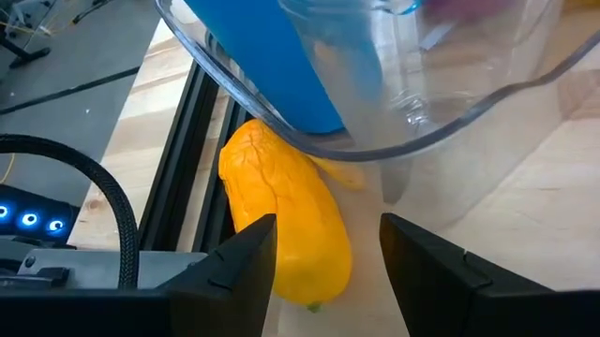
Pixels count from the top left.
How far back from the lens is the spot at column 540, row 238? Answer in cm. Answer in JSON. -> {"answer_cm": 13.1}
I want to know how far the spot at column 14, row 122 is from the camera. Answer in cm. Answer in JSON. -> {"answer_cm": 335.9}
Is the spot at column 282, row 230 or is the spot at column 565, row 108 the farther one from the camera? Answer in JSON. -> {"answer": "spot at column 565, row 108"}
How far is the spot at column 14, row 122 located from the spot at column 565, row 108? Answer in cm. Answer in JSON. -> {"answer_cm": 466.9}
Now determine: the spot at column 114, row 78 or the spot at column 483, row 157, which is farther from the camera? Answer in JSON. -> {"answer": "spot at column 114, row 78"}
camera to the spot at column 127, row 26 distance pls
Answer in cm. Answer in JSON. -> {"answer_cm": 314.3}
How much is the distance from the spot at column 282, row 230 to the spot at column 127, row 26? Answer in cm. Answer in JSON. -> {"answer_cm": 384.4}
